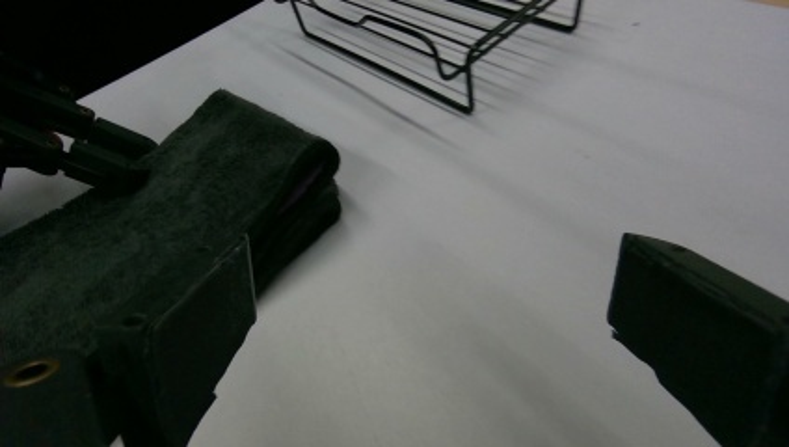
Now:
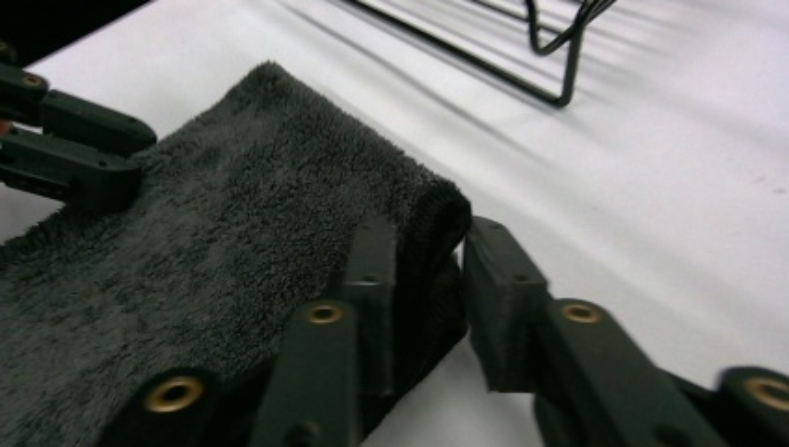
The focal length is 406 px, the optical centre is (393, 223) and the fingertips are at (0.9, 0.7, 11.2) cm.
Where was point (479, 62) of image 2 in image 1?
[416, 85]
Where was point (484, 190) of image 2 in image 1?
[417, 163]
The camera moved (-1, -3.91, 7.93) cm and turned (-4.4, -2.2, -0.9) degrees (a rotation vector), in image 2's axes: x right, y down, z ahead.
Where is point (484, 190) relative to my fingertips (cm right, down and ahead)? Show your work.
Same point in image 1: (417, 163)
Lens distortion: small
Without the rotation = (417, 163) rotated by (4.4, 2.2, 0.9) degrees = (434, 131)
Disparity in y = 131 - 190 = -59 px
Pixels from centre = 131 - 223 = -92 px
Depth = (focal length × move down - pixels from centre × move ahead) / disparity = (406 × (-3.91) - (-92) × 7.93) / (-59) = (-1587.46 - (-729.56)) / (-59) = -857.9 / (-59) = 14.5 cm
Right of the camera = (x - centre x) × depth / focal length = (484 - 393) × 14.5 / 406 = 3.2 cm
Down from the camera = (y - centre y) × depth / focal length = (190 - 223) × 14.5 / 406 = -1.2 cm
Offset = (right, down, depth) - fingertips = (3.2, -1.2, 14.5) - (0.9, 0.7, 11.2) = (2.3, -1.9, 3.3) cm
Would the fingertips close on that exact spot? no
